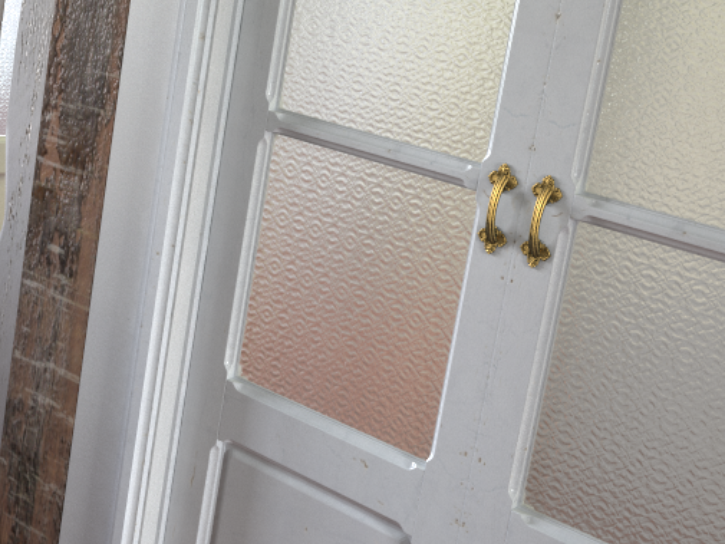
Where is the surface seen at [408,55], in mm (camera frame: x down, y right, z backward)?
(-302, 64, -1762)

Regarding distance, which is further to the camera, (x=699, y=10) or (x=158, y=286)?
(x=158, y=286)

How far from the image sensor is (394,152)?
1778mm

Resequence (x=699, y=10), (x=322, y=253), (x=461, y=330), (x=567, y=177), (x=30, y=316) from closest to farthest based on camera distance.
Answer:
(x=699, y=10), (x=567, y=177), (x=461, y=330), (x=322, y=253), (x=30, y=316)

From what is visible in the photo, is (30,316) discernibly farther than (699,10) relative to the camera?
Yes

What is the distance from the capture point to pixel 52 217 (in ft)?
7.02

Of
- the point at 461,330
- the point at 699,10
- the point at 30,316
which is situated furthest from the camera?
the point at 30,316

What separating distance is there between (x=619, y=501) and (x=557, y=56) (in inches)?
22.3

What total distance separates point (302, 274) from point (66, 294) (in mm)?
468

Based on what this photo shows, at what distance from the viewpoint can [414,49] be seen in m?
1.76

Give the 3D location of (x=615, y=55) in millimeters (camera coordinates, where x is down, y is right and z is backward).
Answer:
(-270, 313, -1592)

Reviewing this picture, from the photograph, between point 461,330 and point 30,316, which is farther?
point 30,316

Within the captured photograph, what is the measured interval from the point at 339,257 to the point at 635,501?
53cm

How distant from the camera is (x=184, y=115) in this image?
1907 millimetres

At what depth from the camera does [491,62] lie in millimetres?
1691

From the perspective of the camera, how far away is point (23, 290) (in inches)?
86.7

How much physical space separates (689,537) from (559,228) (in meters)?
0.40

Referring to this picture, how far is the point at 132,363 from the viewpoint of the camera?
2.05m

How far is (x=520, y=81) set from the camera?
165 centimetres

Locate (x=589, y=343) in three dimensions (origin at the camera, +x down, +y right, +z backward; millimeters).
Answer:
(89, 286, -1663)

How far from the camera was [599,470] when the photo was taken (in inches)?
66.1

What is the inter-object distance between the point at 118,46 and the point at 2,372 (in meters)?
0.69

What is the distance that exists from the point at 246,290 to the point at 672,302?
679mm
